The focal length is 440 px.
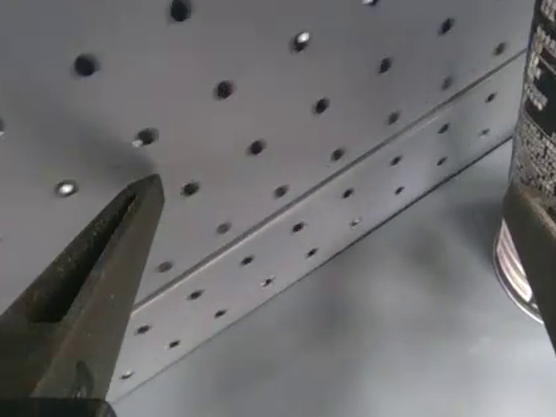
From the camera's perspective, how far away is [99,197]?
0.125 metres

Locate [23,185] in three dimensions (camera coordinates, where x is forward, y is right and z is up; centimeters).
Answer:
(11.1, -6.3, 0.6)

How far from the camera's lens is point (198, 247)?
159mm

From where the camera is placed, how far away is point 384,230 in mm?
212

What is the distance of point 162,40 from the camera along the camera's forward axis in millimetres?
103

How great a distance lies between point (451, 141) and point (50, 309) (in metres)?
0.168

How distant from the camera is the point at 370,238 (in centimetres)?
21.2

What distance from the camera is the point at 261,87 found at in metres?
0.125

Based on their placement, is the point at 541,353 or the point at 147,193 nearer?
the point at 147,193

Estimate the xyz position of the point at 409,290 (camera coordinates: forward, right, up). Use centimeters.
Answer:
(19.5, 6.0, -3.7)

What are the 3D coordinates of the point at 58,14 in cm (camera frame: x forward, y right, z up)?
(9.0, -4.4, 3.9)

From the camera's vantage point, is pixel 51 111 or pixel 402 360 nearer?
pixel 51 111

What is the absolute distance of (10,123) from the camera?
10.0 centimetres

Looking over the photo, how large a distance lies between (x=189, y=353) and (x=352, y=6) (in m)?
0.164

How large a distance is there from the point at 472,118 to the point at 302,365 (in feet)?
0.430

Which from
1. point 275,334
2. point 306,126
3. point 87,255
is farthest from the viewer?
point 275,334

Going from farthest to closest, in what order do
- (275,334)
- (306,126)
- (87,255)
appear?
(275,334)
(306,126)
(87,255)

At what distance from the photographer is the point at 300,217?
176mm

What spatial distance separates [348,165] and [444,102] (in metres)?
0.046

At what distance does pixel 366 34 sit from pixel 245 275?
10.6 centimetres

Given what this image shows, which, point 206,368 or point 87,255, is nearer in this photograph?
point 87,255

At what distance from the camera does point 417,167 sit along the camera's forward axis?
193 mm

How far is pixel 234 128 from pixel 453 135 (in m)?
0.107
